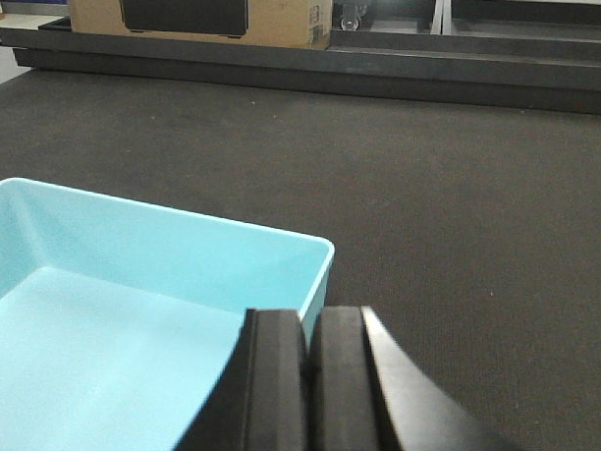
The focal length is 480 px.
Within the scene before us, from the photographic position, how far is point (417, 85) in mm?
884

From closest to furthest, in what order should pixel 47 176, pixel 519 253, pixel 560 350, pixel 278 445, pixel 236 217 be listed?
pixel 278 445 → pixel 560 350 → pixel 519 253 → pixel 236 217 → pixel 47 176

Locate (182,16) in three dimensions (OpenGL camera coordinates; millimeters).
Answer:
(-228, 405, -938)

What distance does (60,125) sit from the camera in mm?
816

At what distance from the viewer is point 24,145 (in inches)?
29.74

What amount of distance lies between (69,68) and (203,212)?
65.2 cm

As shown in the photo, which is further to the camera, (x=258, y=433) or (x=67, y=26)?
(x=67, y=26)

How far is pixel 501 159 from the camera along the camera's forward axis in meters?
0.710

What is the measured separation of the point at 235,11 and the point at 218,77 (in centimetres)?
12.7

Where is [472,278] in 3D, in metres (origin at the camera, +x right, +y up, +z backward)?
(0.176, -0.054, -0.500)

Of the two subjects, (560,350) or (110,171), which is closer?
(560,350)

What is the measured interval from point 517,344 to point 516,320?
1.15 inches

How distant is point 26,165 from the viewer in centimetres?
70.3

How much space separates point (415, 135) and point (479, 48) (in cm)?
44.1

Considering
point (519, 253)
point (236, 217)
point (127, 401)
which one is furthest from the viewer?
point (236, 217)

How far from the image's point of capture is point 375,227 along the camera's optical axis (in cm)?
57.5

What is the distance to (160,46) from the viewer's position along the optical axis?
3.124 feet

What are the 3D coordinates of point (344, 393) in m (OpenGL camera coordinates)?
(0.007, -0.029, -0.084)

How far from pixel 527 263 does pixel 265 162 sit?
372 mm

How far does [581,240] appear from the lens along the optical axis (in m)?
0.550

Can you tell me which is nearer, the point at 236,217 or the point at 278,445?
the point at 278,445

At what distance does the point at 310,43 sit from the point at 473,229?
1.842 ft

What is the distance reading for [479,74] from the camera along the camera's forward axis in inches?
33.13
